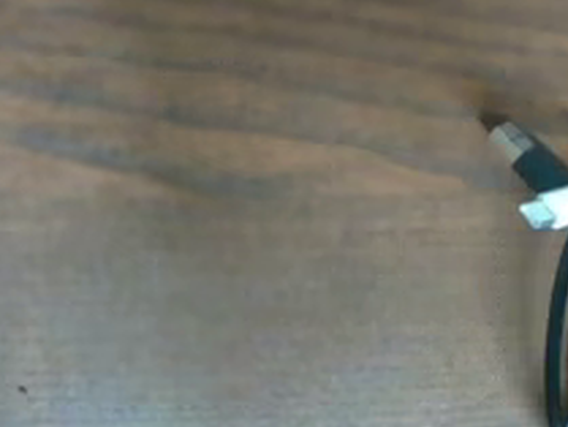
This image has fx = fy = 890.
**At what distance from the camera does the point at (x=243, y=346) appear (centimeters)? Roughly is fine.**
About 27 centimeters.

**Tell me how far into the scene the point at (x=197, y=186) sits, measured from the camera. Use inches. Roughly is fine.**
11 inches.

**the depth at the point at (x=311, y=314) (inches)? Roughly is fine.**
Roughly 11 inches from the viewpoint.

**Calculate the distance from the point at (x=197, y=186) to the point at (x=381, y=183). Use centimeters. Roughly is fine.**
5 centimeters or so.

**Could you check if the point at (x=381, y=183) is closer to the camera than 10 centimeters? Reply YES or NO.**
NO

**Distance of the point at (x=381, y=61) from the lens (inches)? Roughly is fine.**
Depth: 11 inches.

